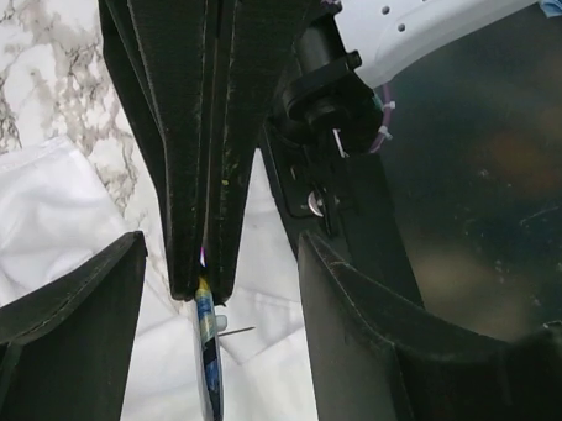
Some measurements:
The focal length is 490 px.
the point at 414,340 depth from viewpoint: 73 millimeters.
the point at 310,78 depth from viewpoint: 372 millimeters.
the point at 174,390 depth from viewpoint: 342 millimeters.
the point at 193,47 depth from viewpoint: 87 millimeters.
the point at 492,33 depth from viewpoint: 617 millimeters.
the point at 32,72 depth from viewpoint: 449 millimeters.
